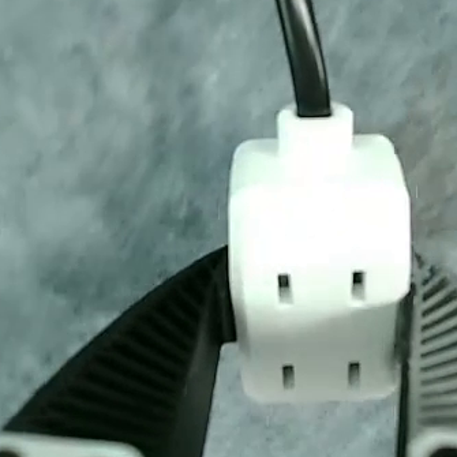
Do you think the white socket block at (319, 197) is narrow enough for the gripper fingers if they open to 1.6 centimeters?
(A) Yes
(B) No
B
Which horizontal direction in the frame leads the white socket block at (319, 197) to the grey felt?
(A) left
(B) right
A
Select up or down. In the frame, which way is the white socket block at (319, 197) from the grey felt?
(A) up
(B) down
B
